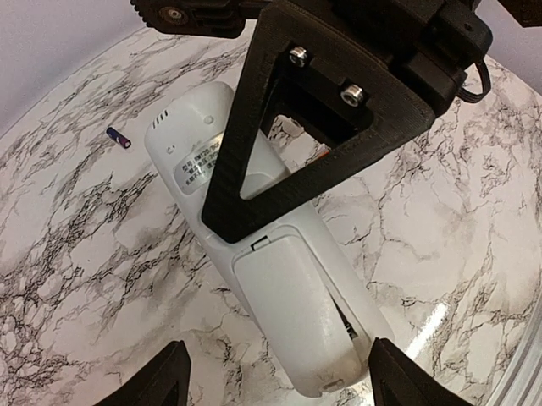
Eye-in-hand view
Query: What's the 3D distance the surface at (206, 24) to the remote at pixel (210, 161) in cm? Just the number.
Result: 7.2
Query: What's the 3D distance the surface at (103, 185) to the dark battery at pixel (119, 138) in cm? Just the number.
Result: 5.8
Query: What's the 3D distance the surface at (187, 370) to the surface at (48, 139) in cm? Just the number.
Result: 39.0
Query: What's the 3D distance the surface at (281, 265) to the surface at (307, 166) in cm? Just the number.
Result: 3.5
